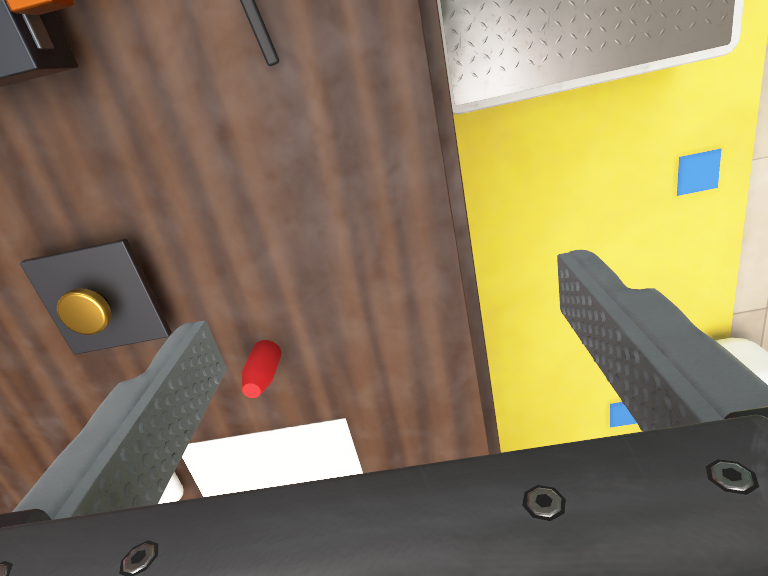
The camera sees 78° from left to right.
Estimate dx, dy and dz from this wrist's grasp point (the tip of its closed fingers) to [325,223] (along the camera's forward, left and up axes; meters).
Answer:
(0.362, 0.062, 0.078)

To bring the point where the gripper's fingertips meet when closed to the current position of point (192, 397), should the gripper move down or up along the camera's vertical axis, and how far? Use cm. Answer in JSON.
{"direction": "down", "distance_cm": 2.3}

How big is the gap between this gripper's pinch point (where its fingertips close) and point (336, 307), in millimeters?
412

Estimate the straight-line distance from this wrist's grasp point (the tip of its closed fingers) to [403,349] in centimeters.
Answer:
43.9

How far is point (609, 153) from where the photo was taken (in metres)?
1.174

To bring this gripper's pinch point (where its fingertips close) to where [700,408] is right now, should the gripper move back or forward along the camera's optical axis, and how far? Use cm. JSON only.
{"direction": "back", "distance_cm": 7.3}

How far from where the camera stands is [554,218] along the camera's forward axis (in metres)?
1.248

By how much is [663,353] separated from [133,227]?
21.34 inches

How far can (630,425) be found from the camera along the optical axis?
155.6 cm

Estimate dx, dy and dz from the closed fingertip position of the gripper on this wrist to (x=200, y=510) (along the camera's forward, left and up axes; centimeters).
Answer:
(-8.8, 2.4, -2.2)

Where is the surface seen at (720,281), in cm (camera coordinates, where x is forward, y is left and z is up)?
(132.6, -93.6, 1.8)

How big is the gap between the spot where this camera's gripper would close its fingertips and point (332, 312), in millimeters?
416

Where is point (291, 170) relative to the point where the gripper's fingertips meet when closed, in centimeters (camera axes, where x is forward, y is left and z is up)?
(33.8, 9.4, 12.9)

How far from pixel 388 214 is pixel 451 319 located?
0.491 ft

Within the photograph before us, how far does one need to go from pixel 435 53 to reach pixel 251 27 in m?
0.178

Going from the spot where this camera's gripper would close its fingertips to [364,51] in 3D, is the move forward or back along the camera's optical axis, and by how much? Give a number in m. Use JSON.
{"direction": "forward", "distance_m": 0.289}

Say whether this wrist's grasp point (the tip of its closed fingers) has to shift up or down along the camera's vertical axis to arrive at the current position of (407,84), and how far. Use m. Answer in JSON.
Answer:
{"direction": "up", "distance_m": 0.202}

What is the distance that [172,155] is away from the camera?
1.588ft

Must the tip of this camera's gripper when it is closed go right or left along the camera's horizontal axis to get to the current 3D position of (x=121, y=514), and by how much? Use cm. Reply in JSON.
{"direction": "left", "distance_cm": 3.6}

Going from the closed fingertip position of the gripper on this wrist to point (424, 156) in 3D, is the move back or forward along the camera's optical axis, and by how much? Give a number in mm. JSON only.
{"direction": "forward", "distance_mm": 331}
